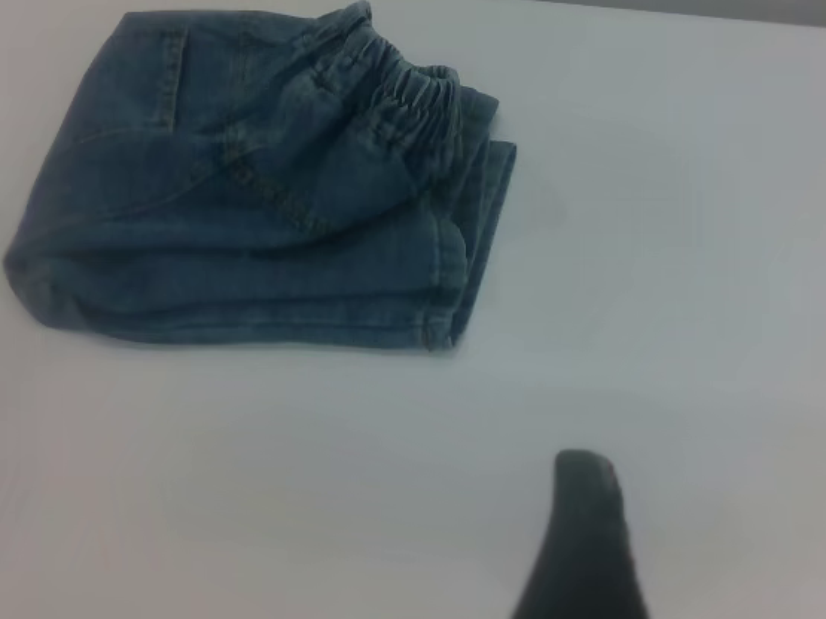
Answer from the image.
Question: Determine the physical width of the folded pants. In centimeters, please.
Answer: 29.1

